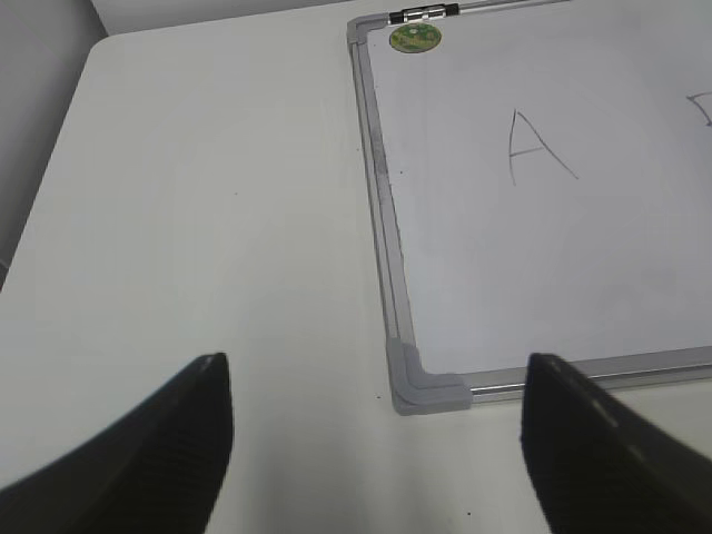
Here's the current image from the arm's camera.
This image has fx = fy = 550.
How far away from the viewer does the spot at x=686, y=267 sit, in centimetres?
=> 37.4 centimetres
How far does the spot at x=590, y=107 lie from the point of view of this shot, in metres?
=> 0.481 metres
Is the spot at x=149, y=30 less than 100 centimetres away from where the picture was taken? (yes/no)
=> yes
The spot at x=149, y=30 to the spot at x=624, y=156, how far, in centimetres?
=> 54.6 centimetres
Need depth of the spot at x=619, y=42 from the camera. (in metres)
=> 0.533 metres
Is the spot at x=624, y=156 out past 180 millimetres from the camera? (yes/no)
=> yes
